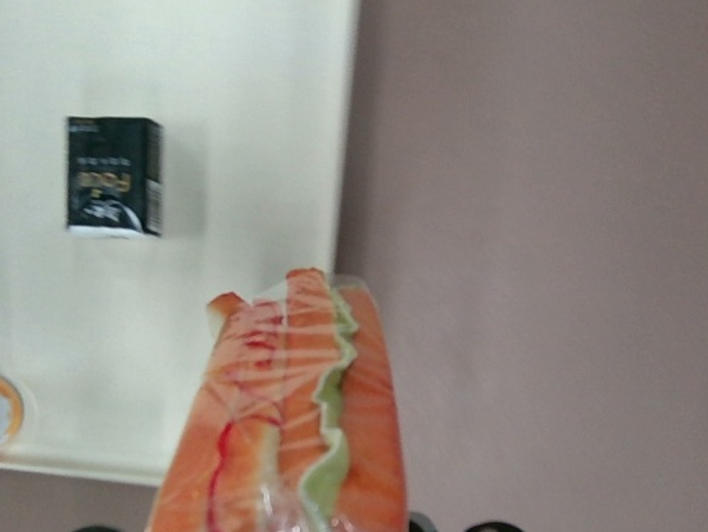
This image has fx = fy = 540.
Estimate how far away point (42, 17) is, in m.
0.35
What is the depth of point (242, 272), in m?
0.35
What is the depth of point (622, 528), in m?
0.35
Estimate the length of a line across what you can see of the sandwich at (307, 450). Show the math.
Physical size ≈ 4.2 cm
Endpoints: (177, 450), (400, 450)
Size in the image = 400 - 177 = 223 px
